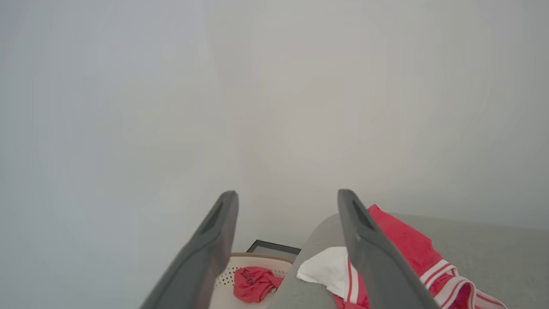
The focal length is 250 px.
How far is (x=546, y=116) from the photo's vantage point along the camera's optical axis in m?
0.45

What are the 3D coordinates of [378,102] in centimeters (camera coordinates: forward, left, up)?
(60.1, -24.9, 12.5)

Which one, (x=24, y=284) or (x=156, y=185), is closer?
(x=24, y=284)

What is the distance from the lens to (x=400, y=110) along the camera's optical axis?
58.4cm

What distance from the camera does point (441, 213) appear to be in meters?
0.62

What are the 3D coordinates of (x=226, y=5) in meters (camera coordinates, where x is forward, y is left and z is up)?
(0.701, 0.131, 0.405)

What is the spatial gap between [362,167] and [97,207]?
2.094 feet

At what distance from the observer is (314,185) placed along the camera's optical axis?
0.80 m

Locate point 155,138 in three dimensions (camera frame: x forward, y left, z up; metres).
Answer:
(0.647, 0.292, 0.039)

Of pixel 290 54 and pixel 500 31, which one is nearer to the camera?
pixel 500 31

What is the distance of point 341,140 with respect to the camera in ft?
2.27

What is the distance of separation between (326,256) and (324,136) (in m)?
0.39

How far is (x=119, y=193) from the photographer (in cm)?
59.7

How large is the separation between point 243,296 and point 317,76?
24.37 inches

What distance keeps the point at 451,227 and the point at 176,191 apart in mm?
648

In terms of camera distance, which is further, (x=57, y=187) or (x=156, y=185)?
(x=156, y=185)

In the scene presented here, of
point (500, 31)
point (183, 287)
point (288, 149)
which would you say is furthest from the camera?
point (288, 149)

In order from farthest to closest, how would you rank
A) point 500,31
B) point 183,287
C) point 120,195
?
point 120,195 > point 500,31 > point 183,287

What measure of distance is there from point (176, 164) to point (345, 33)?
0.54 metres

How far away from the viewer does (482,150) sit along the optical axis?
0.53 meters

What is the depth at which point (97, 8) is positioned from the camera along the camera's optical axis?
0.52 metres

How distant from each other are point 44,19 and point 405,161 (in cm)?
79.5

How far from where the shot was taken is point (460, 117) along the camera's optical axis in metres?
0.53
